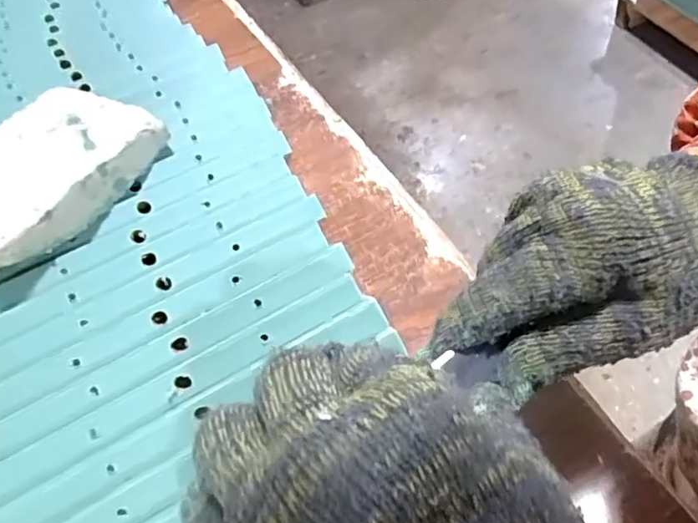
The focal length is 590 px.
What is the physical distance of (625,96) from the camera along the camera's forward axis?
1.565 meters

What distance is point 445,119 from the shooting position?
5.467 feet

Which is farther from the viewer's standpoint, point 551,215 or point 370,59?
point 370,59

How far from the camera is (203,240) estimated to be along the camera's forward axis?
26.9cm

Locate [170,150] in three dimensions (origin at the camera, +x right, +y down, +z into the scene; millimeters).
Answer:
(-86, -56, 309)

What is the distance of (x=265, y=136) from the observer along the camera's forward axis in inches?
11.86

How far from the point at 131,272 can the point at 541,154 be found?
4.708ft

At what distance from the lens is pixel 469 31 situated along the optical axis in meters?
1.889

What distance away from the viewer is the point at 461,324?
20.9cm

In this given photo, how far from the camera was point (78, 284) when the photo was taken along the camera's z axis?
266 mm

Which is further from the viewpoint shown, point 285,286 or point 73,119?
point 73,119

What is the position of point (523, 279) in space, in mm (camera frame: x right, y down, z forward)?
(61, 6, 198)

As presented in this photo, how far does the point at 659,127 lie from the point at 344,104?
2.943ft

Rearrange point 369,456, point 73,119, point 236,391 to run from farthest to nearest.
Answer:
1. point 73,119
2. point 236,391
3. point 369,456

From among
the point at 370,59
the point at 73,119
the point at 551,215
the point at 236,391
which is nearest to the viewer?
the point at 551,215

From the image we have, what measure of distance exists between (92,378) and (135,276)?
45 mm

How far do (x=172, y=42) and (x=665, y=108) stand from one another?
1527 millimetres

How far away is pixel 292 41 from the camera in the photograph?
1.886 m

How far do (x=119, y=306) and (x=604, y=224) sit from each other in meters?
0.191

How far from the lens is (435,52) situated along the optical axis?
1872 mm

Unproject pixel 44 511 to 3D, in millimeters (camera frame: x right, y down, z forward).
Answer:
(-95, 80, 211)

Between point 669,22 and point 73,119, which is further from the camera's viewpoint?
point 669,22

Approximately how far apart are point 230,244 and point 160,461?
3.62 inches
